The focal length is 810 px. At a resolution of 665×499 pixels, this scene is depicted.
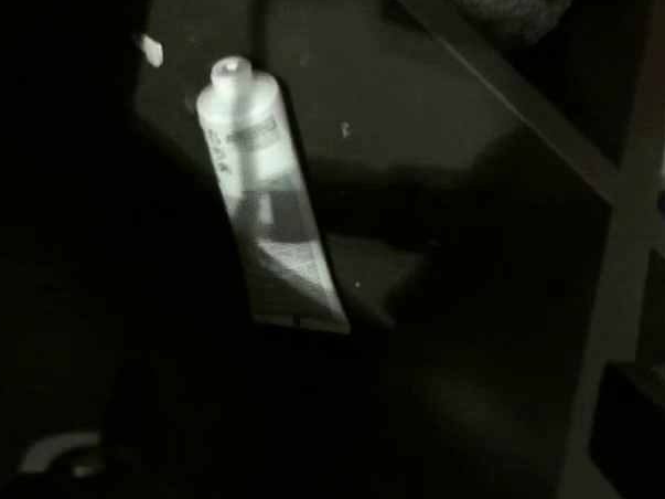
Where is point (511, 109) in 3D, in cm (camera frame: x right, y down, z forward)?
(5.9, -4.6, 28.4)

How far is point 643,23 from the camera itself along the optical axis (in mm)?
385

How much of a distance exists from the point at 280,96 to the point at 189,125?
5.0 centimetres

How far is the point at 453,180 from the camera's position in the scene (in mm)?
312

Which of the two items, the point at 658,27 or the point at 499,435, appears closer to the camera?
the point at 499,435

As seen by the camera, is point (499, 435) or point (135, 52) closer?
point (499, 435)

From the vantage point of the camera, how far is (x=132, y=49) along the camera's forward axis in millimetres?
316

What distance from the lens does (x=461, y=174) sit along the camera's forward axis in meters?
0.309

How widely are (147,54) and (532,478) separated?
208 mm

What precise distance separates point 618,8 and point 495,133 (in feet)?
0.565

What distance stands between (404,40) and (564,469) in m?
0.146

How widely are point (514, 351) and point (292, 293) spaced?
114 mm

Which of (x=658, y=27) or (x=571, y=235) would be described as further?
(x=658, y=27)

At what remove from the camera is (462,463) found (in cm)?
26.2

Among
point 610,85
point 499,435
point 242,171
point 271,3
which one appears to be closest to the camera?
point 499,435

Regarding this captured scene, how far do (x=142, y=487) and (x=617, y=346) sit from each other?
18.0 centimetres

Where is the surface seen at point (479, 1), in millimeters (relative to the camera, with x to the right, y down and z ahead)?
(71, -123, 426)

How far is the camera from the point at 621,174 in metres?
0.298

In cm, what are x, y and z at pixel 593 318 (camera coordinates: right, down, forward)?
(7.8, 2.1, 25.4)

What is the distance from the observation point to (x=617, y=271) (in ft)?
0.889

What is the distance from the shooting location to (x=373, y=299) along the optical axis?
369mm

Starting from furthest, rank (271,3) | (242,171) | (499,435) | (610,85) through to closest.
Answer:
(610,85) → (242,171) → (271,3) → (499,435)

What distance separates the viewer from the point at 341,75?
29.6 cm
